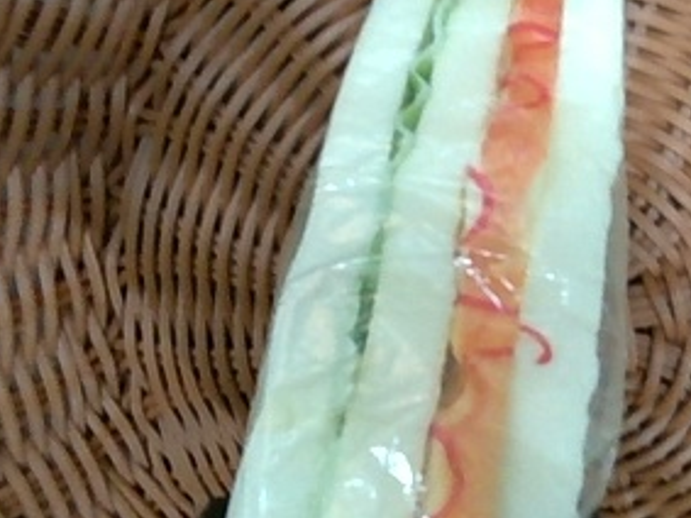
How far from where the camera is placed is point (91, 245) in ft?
0.776

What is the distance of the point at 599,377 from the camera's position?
0.141m

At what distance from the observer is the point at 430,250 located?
0.482ft

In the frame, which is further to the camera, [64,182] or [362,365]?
[64,182]

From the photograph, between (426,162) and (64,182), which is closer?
(426,162)

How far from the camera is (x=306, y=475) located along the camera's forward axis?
0.443ft

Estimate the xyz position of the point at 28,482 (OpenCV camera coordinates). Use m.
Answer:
(-0.072, 0.051, 0.230)

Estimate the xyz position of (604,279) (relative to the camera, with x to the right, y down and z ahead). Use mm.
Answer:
(41, 3, 145)

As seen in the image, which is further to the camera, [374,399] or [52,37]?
[52,37]

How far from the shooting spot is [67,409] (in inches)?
9.38

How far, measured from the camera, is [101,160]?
232 mm

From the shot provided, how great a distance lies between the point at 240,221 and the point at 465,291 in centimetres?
9.7

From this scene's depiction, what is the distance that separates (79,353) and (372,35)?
11.3 centimetres

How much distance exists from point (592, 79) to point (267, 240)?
0.095m

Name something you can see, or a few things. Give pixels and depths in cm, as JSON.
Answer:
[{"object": "sandwich", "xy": [450, 372], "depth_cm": 13.8}]

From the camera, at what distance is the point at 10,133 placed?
215mm

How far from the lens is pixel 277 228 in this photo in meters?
0.225

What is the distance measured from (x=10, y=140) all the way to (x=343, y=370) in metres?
0.111
